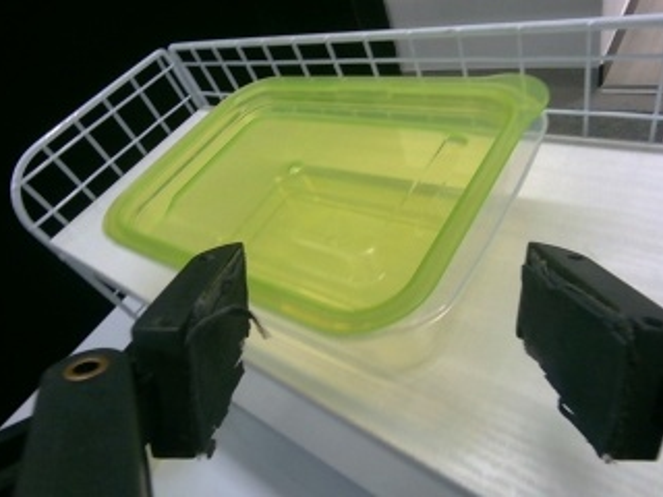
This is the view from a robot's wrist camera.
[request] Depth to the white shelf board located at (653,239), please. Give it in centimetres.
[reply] Approx. 15.1 centimetres
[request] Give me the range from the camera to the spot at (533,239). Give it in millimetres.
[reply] Approx. 168 millimetres
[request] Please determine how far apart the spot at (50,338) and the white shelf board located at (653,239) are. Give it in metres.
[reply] Approx. 1.336 metres
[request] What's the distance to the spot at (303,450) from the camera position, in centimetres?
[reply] Approx. 35.9 centimetres
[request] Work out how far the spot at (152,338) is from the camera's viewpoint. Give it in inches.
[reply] Approx. 2.7 inches
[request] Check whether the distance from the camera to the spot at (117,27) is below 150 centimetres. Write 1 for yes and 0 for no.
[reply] 1
